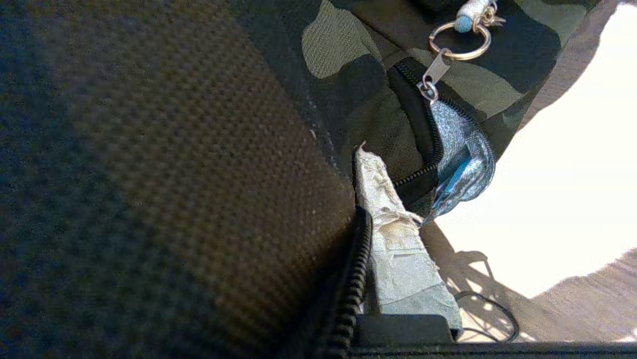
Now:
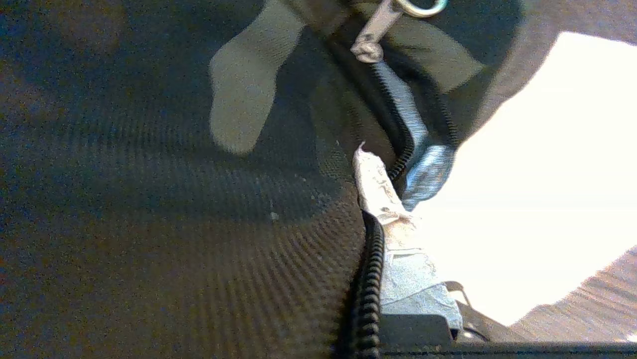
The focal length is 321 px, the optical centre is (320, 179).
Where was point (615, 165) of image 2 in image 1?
out of view
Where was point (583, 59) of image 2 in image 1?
out of view
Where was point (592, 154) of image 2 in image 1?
out of view
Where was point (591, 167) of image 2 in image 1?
out of view
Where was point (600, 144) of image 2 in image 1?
out of view
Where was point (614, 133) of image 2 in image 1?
out of view
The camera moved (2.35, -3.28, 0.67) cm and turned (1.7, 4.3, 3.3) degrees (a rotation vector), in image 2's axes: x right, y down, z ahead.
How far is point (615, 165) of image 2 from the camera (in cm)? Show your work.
In image 1: out of view, so can't triangulate
Estimated depth ≈ 29.4 cm
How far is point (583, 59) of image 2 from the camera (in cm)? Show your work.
In image 1: out of view, so can't triangulate
Estimated depth ≈ 25.4 cm
